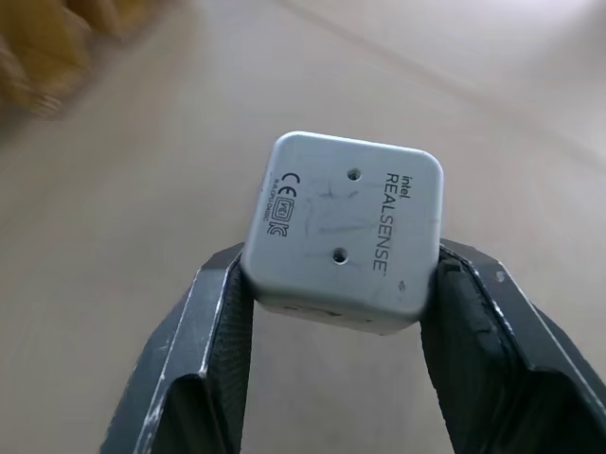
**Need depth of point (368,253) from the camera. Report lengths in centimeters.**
8.1 centimeters

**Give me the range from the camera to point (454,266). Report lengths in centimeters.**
7.7 centimeters

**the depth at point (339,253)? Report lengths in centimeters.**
8.3 centimeters

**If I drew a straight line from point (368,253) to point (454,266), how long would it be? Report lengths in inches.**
0.7 inches

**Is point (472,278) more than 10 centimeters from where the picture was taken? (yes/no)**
no

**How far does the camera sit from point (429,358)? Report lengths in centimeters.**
8.4 centimeters

